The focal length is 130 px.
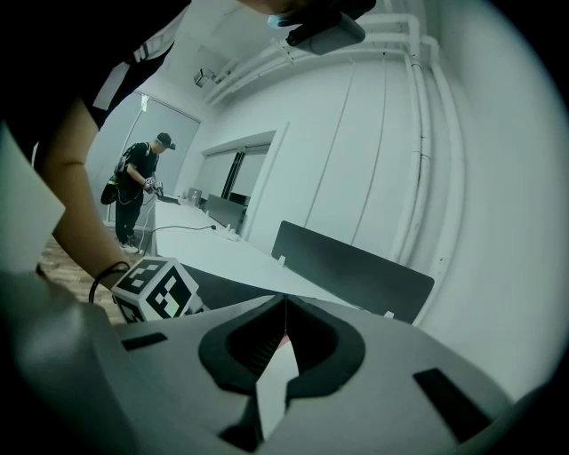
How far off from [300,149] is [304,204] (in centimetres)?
49.8

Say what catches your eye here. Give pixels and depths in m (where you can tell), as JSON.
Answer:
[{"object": "person", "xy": [143, 187]}, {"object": "panel", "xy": [356, 266], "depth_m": 0.600}]

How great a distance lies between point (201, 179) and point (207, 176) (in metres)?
0.286

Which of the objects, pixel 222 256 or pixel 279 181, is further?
pixel 279 181

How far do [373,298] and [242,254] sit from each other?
76.4 cm

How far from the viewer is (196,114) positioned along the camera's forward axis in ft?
6.859

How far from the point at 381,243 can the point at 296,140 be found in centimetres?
105.7

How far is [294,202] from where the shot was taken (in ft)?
3.312

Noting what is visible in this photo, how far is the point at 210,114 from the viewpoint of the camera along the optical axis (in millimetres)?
2275

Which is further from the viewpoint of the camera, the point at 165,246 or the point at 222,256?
the point at 222,256

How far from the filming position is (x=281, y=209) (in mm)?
1068

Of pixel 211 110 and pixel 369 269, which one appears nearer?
pixel 369 269

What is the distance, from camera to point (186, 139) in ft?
7.112

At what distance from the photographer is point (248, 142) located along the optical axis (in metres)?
1.617

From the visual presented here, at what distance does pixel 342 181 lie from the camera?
83.8 cm

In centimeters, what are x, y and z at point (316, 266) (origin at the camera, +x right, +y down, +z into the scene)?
(16.5, 22.1, 71.4)

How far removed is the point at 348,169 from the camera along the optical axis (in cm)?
82.2

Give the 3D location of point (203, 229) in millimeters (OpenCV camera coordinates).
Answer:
(-668, 31, 981)
